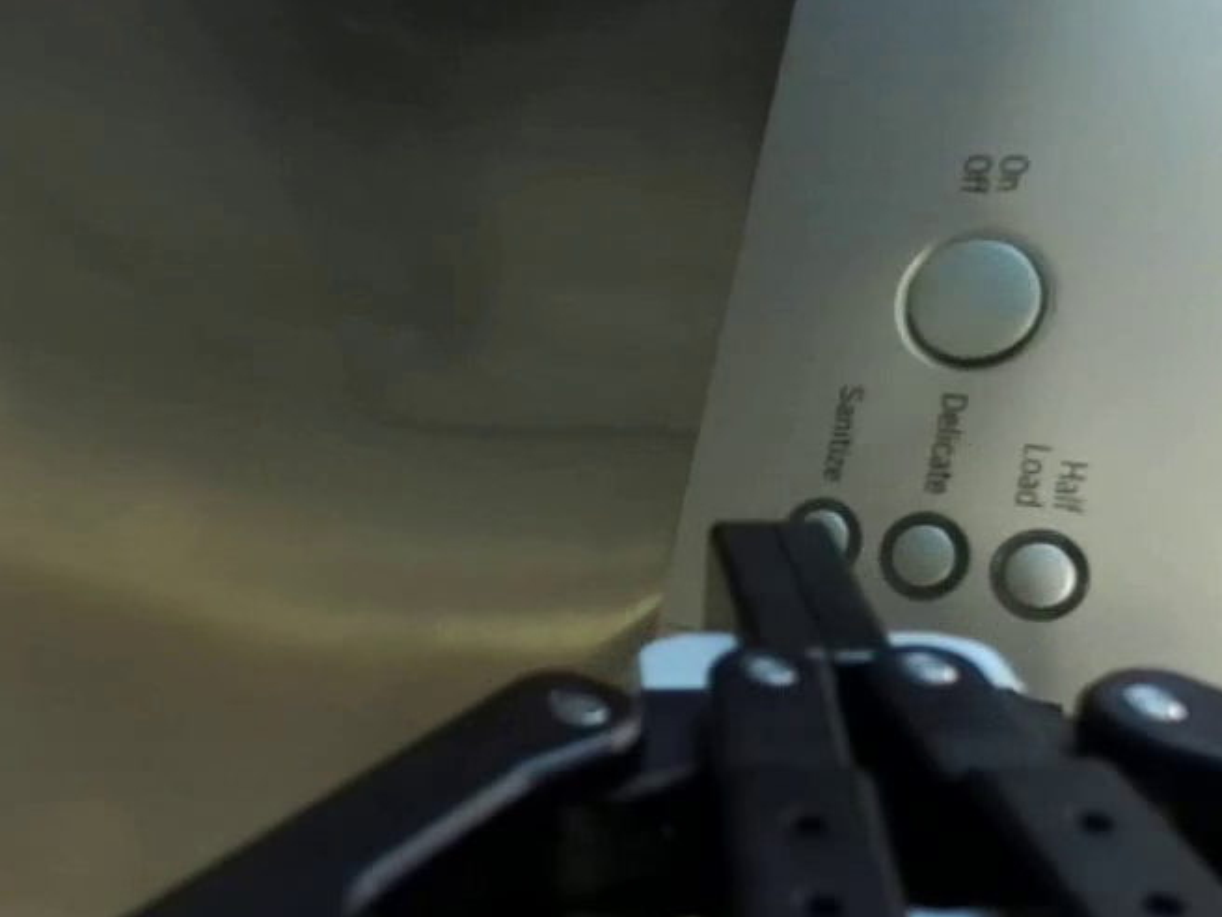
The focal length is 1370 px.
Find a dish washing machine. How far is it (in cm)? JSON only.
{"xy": [168, 317], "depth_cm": 37.6}
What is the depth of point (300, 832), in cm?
10.3
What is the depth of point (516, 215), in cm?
29.9
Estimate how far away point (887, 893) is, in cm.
9.0
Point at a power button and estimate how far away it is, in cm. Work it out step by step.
Pixel: (975, 299)
Endpoints: (902, 299), (1043, 307)
Span in the image = sqrt((1043 - 902)^2 + (307 - 299)^2) = 141 px
True span ≈ 2.2 cm
Distance = focal length * true span / span in the image = 1370 * 2.2 / 141 = 21.4 cm
